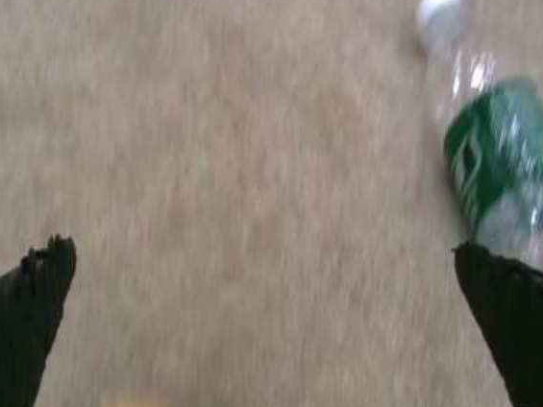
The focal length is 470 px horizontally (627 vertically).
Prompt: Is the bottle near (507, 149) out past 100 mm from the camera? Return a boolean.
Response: true

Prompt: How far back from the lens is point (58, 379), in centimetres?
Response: 19.5 cm

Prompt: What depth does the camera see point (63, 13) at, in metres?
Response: 0.285 m

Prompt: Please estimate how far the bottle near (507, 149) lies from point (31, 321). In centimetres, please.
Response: 26.4 cm

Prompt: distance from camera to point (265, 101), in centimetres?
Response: 30.6 cm

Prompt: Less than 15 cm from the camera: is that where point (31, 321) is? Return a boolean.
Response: true

